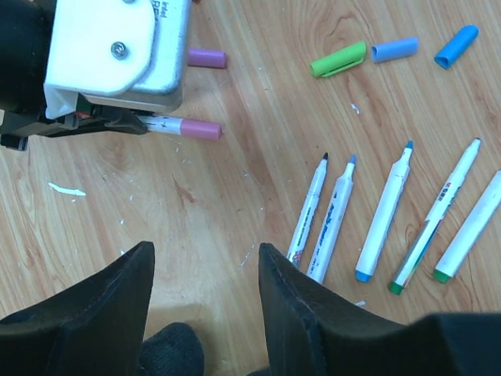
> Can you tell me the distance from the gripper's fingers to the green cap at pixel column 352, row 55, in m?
Distance is 0.207 m.
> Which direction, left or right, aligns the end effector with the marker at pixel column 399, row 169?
It's right for the marker at pixel column 399, row 169.
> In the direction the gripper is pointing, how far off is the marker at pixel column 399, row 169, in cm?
It's 11.3 cm.
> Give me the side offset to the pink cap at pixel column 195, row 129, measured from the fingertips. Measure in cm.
Maybe 1.3 cm left.
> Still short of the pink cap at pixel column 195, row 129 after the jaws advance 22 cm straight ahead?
No
